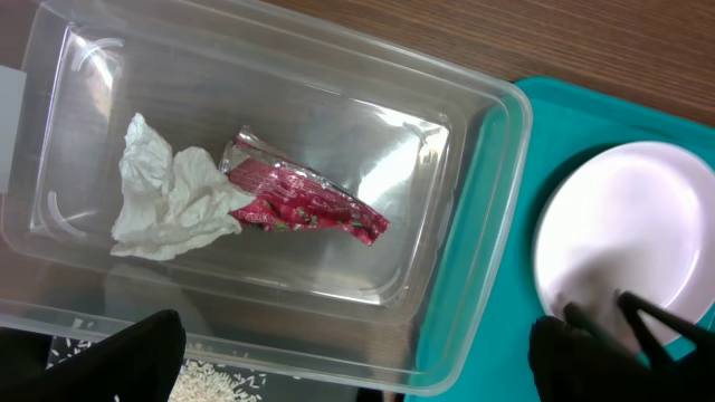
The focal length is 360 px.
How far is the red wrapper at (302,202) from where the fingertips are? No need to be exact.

Approximately 7 in

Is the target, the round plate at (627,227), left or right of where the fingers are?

Right

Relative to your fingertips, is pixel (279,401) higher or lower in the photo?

Lower

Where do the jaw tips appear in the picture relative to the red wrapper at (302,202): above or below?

Below

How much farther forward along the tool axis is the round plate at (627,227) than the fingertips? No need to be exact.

Approximately 8 in

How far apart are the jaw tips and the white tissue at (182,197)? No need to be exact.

Approximately 7 in

